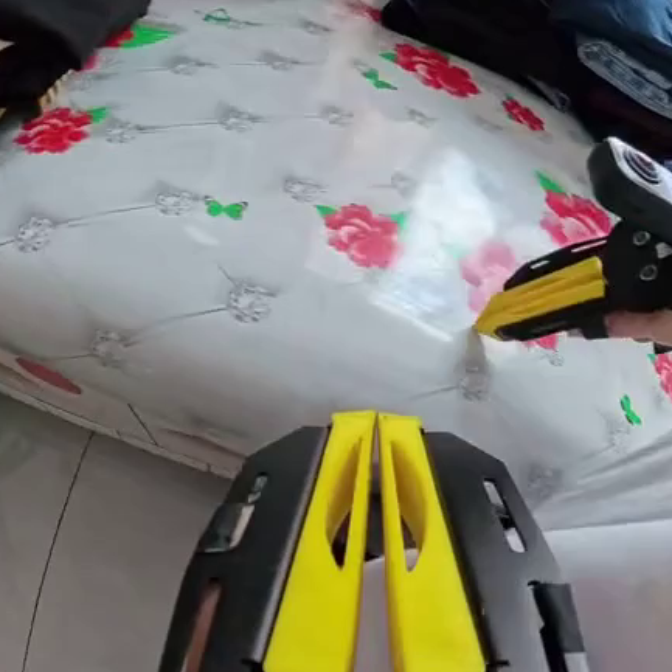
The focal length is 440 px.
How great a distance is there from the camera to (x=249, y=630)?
60 mm

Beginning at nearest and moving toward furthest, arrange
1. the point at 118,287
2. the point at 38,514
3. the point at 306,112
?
1. the point at 118,287
2. the point at 306,112
3. the point at 38,514

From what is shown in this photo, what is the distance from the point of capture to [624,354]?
42.2 cm

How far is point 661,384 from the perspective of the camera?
42.7 cm

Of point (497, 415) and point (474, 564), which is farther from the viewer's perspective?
point (497, 415)

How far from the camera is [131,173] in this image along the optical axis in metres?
0.36

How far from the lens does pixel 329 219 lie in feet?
1.29

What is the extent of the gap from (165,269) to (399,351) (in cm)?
19.4

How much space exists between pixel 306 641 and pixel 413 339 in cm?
30.9

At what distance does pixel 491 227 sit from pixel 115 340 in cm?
37.6

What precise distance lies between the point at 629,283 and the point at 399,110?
0.39m

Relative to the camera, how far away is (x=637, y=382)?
1.346 feet

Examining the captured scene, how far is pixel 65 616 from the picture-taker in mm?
813

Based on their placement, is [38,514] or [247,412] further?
[38,514]

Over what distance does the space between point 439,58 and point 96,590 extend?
1298mm

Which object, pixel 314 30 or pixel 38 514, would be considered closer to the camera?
pixel 314 30

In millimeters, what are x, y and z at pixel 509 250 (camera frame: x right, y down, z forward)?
(181, -95, 442)

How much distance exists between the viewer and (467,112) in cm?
55.9

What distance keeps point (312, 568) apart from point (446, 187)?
458mm

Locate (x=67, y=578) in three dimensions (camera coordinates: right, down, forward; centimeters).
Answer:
(-68.0, 55.2, 85.6)

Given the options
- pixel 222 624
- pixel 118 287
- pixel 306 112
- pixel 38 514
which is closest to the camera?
pixel 222 624

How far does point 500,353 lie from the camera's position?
37.5 centimetres

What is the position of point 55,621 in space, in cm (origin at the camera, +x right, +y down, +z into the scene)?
(-71.6, 64.9, 80.0)
